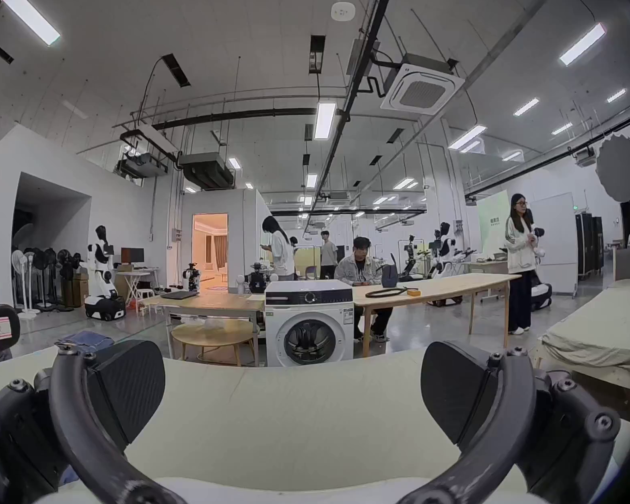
Prompt: Please report how much more distance separates the camera from the spot at 388,335 than from the spot at 440,285. Measure in feet.
Response: 2.9

Prompt: Looking at this photo, what's the depth of the spot at 230,103? Measure in feet.
Response: 16.6

Prompt: Which one is more in the foreground, the spot at 138,252 or the spot at 294,164?
Response: spot at 138,252

Prompt: I need the actual distance from the spot at 440,285 to the spot at 230,103, not the on-screen one. Measure in feet.
Response: 20.9

Prompt: Of the two, the spot at 443,265 and the spot at 149,327, which is closest to the camera?
Response: spot at 149,327

Prompt: Tell me how far it is between the spot at 294,164 and the spot at 443,265. Measure in feet.
Response: 24.9

Prompt: Please compute the straight-line distance between the spot at 149,327 and the spot at 138,252. Measure in feet.
Response: 9.1

